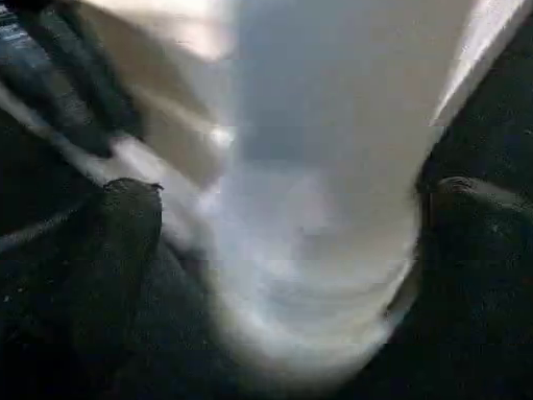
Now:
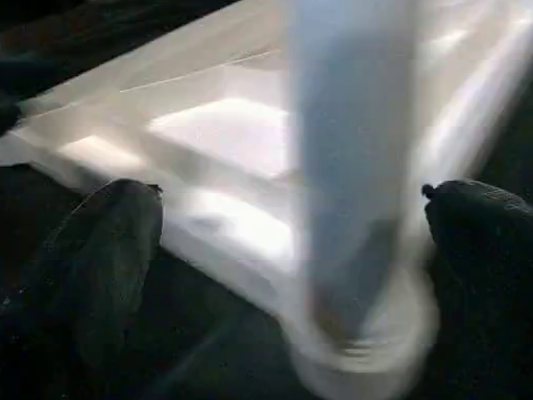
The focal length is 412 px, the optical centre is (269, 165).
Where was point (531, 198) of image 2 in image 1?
[506, 189]
